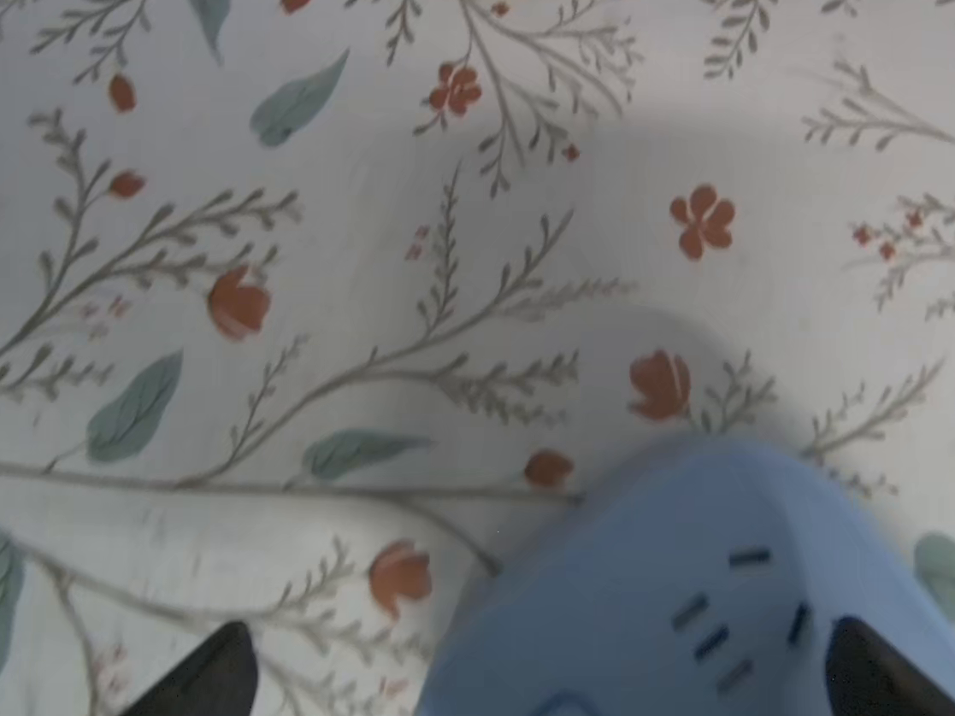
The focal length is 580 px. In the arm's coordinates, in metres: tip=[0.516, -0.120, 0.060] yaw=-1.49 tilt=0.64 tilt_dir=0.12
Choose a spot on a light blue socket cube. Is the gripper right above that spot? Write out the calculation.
Light blue socket cube: pixel (695, 664)
Going straight down, the gripper lands at: (536, 634)
Gap right in the image ≈ 0.029 m
Gap up in the image ≈ -0.004 m
Image right, in the arm's axes = (cos(yaw), sin(yaw)) = (cos(-1.49), sin(-1.49)) = (0.081, -0.997)
Image up, in the arm's axes = (-sin(yaw), cos(yaw)) = (0.997, 0.081)
Move = gap right × image right + gap up × image up = 0.029 × (0.081, -0.997) + (-0.004) × (0.997, 0.081) = (-0.002, -0.029) m
Goal = tip + move = (0.516, -0.120) + (-0.002, -0.029) = (0.514, -0.149) m
Length of the move = √((-0.002)² + (-0.029)²) = 0.029 m
Lined up (within 0.02 m)? 0.029 ≥ 0.02, so no
